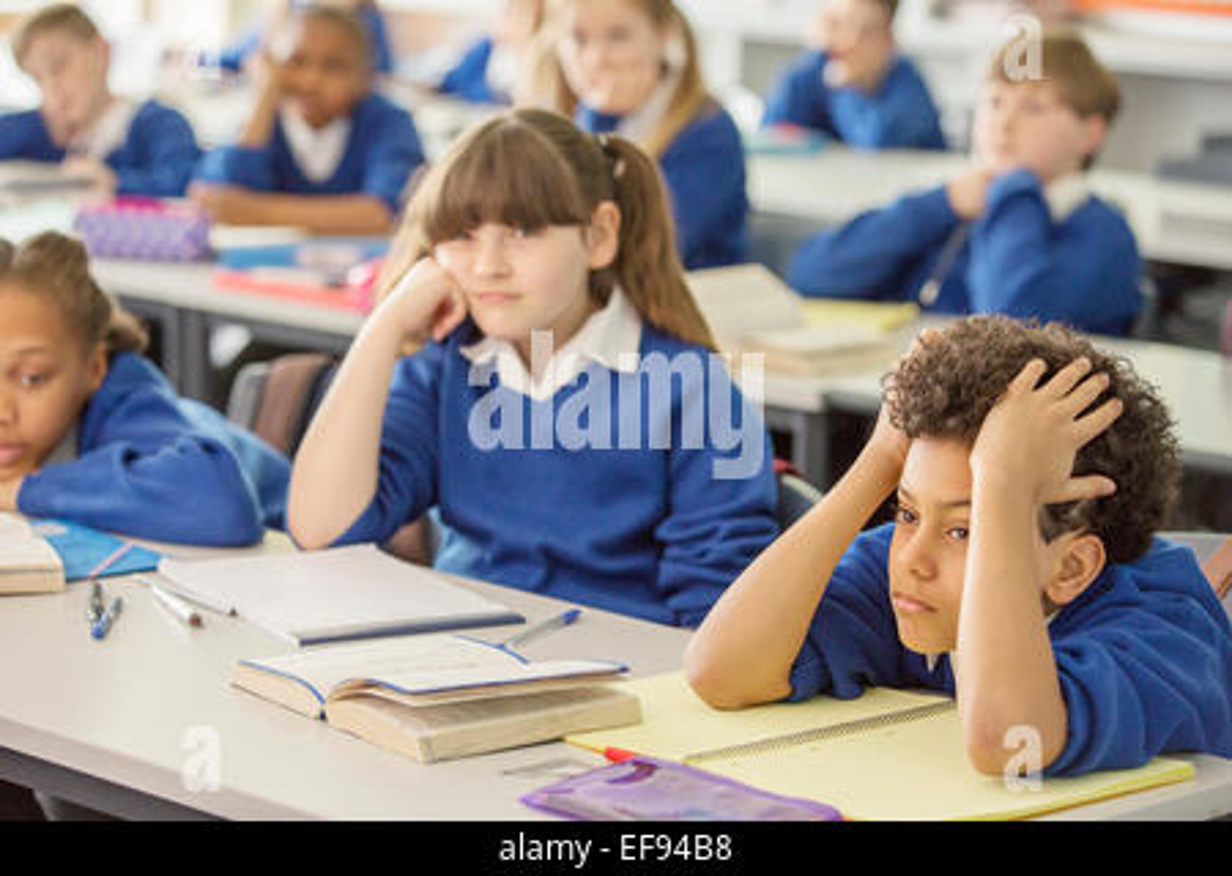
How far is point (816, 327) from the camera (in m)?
3.234
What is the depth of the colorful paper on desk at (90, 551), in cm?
213.5
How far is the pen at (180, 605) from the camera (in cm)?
193.3
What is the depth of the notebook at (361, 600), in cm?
197.3
